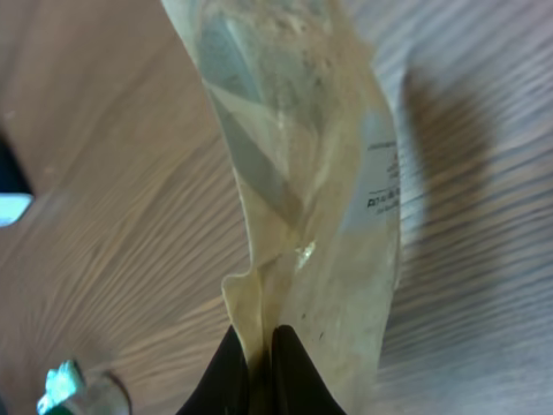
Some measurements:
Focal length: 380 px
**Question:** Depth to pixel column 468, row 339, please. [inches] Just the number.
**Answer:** 9.4

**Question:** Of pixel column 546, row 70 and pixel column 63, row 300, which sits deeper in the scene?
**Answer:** pixel column 63, row 300

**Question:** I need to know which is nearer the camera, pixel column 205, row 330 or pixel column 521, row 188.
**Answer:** pixel column 521, row 188

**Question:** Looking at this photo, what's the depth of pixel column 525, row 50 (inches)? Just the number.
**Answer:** 7.6

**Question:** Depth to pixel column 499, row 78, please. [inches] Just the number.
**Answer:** 8.0

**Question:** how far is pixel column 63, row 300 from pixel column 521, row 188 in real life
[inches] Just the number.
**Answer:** 20.9

